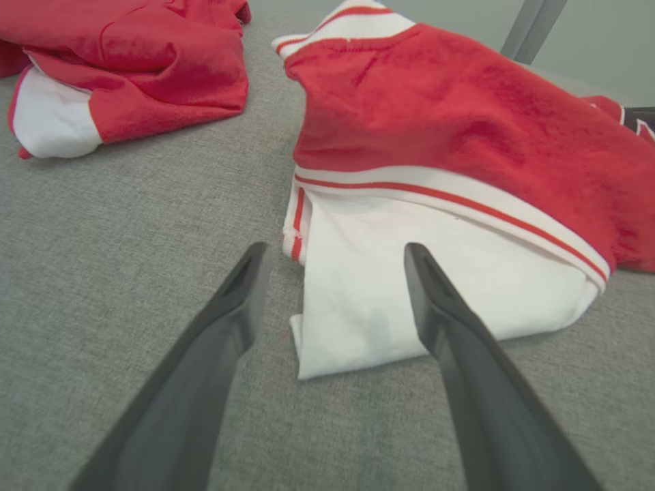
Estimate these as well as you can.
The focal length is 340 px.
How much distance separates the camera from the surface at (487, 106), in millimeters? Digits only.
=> 140
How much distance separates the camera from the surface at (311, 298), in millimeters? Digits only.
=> 130
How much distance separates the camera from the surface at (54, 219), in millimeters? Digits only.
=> 155
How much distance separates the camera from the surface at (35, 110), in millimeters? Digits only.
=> 162
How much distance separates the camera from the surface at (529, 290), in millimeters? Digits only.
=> 139
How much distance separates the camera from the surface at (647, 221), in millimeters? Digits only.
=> 154
